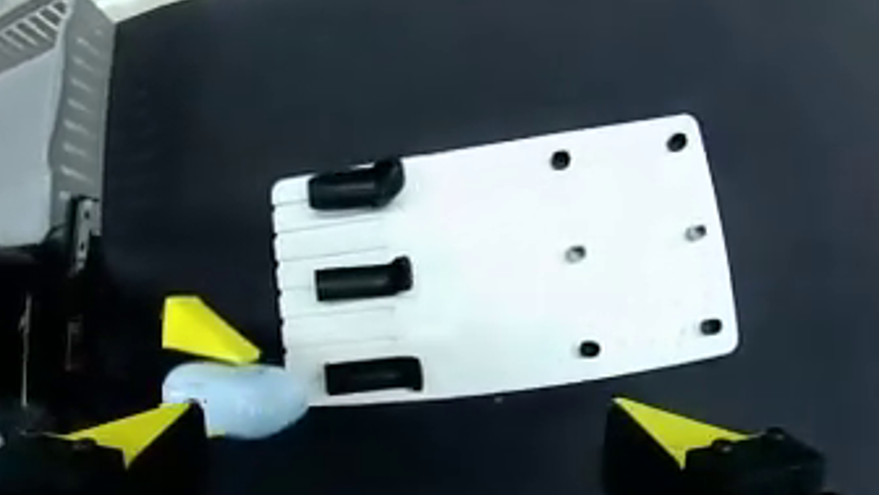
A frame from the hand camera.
What depth does the camera see the case at (241,396) at in mm? Number only. -> 183
is the board at (534,250) thinner than 370mm across -> Yes
Taking depth into account, what's the distance between the board at (534,250) and the case at (241,396) in mm? Number only. -> 213
